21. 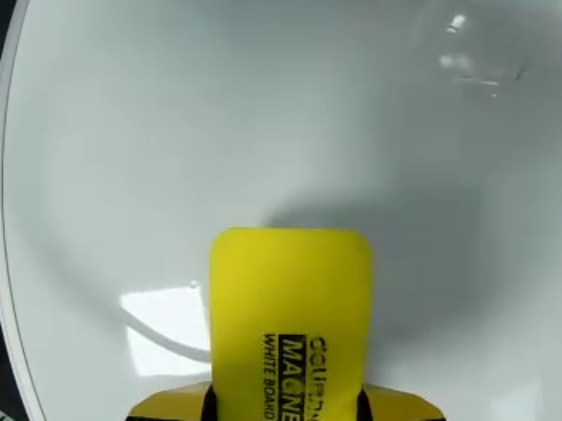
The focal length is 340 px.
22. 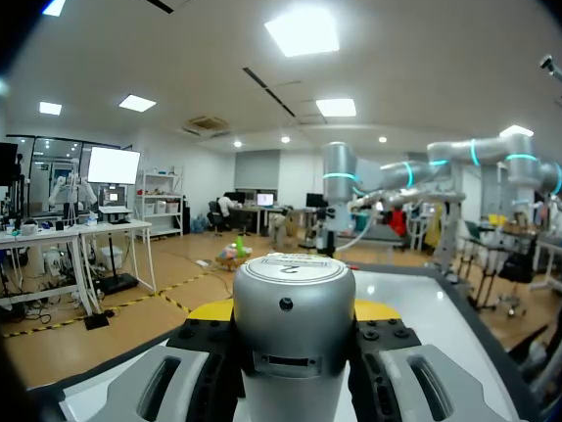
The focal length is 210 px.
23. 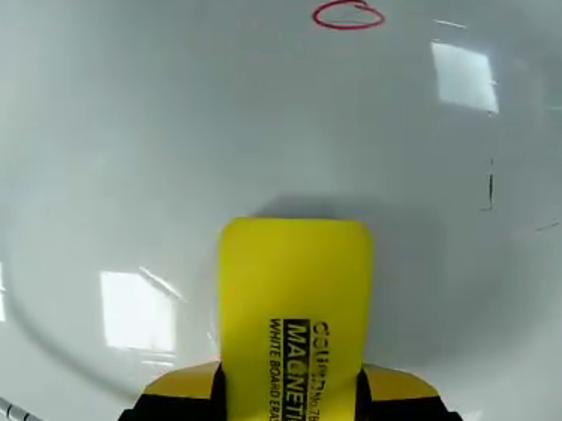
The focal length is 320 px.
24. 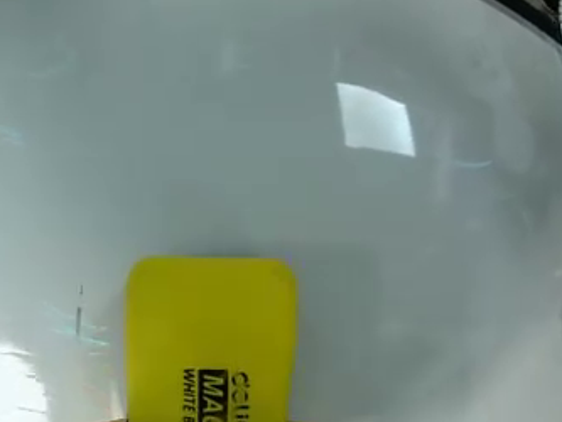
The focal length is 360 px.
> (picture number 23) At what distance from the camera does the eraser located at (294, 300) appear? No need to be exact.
about 92 mm
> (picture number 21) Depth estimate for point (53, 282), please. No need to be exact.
about 154 mm
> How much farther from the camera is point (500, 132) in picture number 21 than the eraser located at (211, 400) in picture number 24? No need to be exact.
75 mm
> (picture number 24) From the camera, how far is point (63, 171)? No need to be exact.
about 117 mm
